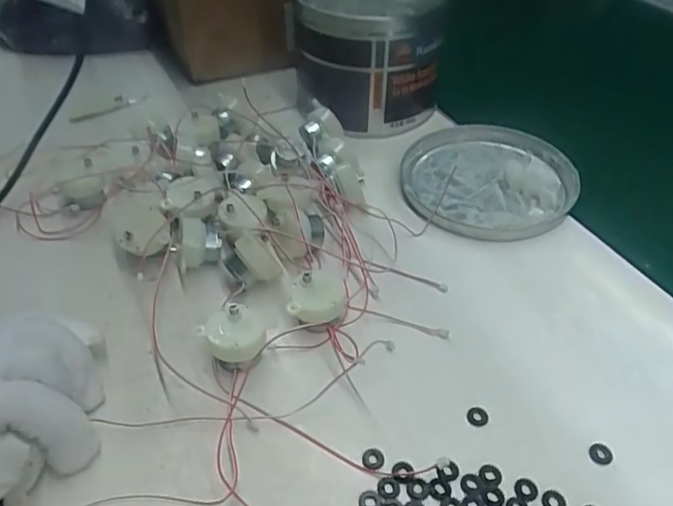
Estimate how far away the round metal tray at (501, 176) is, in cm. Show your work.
Opposite edges: (400, 183), (580, 183)
Actual size ≈ 13.9 cm
Size in pixels = 580 - 400 = 180 px
Focal length ≈ 570 px
Distance from the camera = focal length × actual size / size in pixels = 570 × 13.9 / 180 = 44.0 cm
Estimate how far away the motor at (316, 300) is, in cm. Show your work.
Opposite edges: (287, 302), (347, 302)
Actual size ≈ 3.4 cm
Size in pixels = 347 - 287 = 60 px
Distance from the camera = focal length × actual size / size in pixels = 570 × 3.4 / 60 = 32.3 cm
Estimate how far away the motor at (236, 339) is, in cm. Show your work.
Opposite edges: (218, 311), (256, 363)
Actual size ≈ 3.5 cm
Size in pixels = √((256 - 218)² + (363 - 311)²) = 64 px
Distance from the camera = focal length × actual size / size in pixels = 570 × 3.5 / 64 = 31.2 cm
